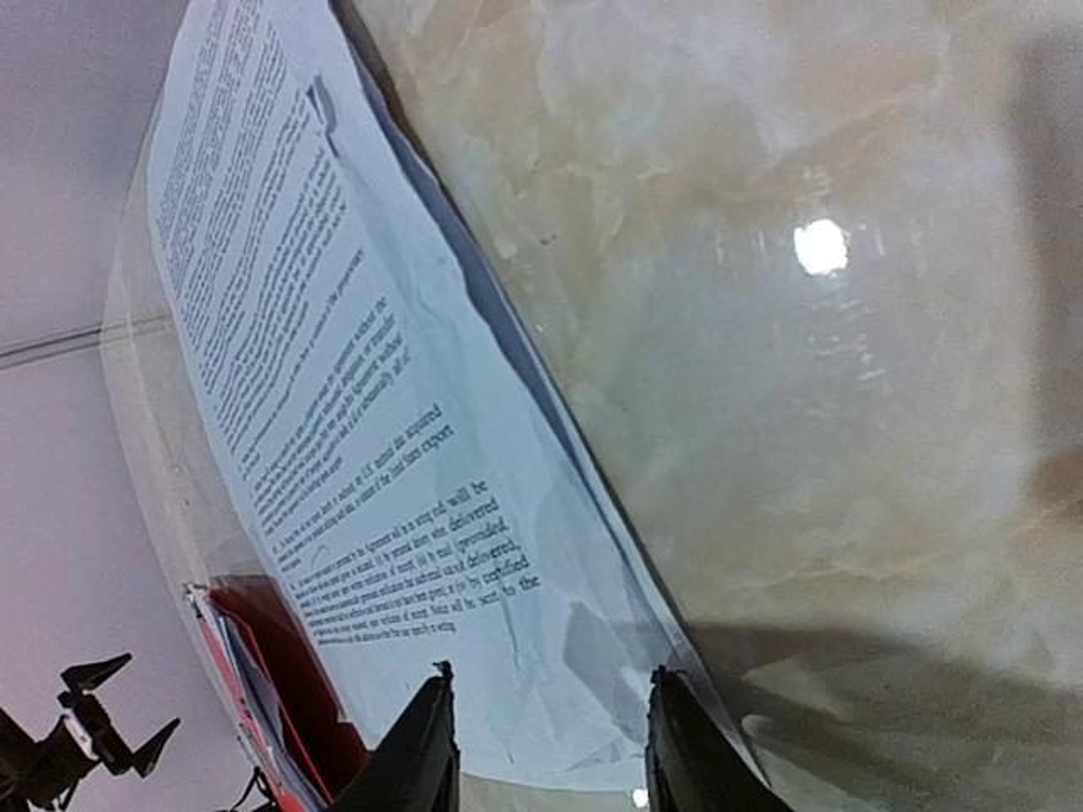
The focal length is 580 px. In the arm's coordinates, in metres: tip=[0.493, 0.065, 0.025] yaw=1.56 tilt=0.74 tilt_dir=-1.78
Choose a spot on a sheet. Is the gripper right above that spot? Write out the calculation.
Sheet: pixel (423, 515)
Spot straight below the gripper: (608, 654)
Gap right in the image ~ -0.054 m
Gap up in the image ~ 0.013 m
Image right, in the arm's axes = (cos(yaw), sin(yaw)) = (cos(1.56), sin(1.56)) = (0.011, 1.000)
Image up, in the arm's axes = (-sin(yaw), cos(yaw)) = (-1.000, 0.011)
Move = gap right * image right + gap up * image up = -0.054 * (0.011, 1.000) + 0.013 * (-1.000, 0.011) = (-0.014, -0.054) m
Target = tip + move = (0.493, 0.065) + (-0.014, -0.054) = (0.479, 0.011) m
Distance to move = sqrt((-0.014)**2 + (-0.054)**2) = 0.056 m
Lined up (within 0.02 m)? 0.056 >= 0.02, so no
